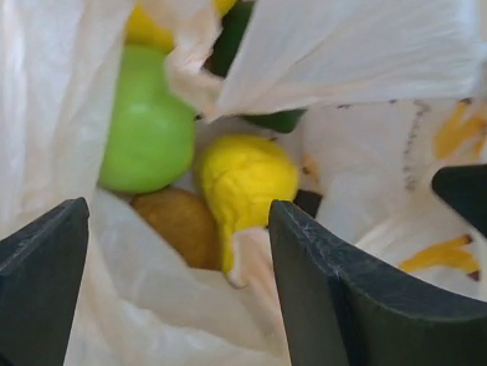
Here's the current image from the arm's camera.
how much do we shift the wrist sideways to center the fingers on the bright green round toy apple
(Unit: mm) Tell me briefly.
It's 16mm left.

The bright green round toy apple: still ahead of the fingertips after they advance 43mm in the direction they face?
Yep

